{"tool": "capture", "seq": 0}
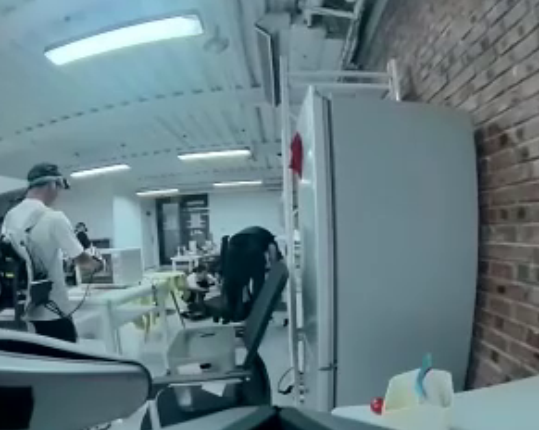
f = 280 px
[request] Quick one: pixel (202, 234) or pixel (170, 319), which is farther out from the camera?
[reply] pixel (202, 234)
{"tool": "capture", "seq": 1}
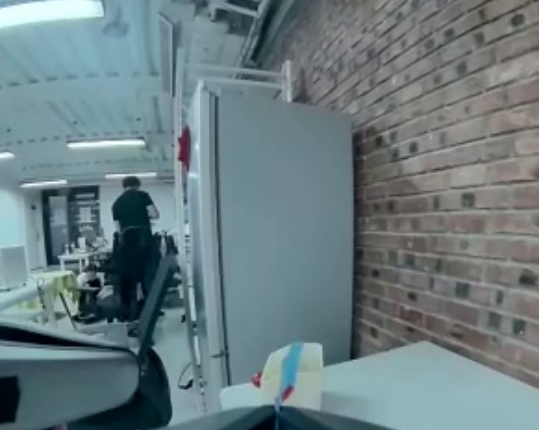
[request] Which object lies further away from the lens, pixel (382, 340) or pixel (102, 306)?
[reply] pixel (102, 306)
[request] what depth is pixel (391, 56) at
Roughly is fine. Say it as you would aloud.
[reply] eighty-seven centimetres
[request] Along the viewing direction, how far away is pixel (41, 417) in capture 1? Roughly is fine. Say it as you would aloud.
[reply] eight centimetres
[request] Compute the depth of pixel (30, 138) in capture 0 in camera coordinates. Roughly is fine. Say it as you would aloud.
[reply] three hundred thirty-seven centimetres
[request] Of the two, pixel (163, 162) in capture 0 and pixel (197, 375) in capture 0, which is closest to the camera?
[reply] pixel (197, 375) in capture 0
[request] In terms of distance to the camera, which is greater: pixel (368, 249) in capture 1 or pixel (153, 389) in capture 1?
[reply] pixel (368, 249) in capture 1
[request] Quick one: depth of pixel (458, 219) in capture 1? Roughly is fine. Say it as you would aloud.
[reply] sixty-four centimetres
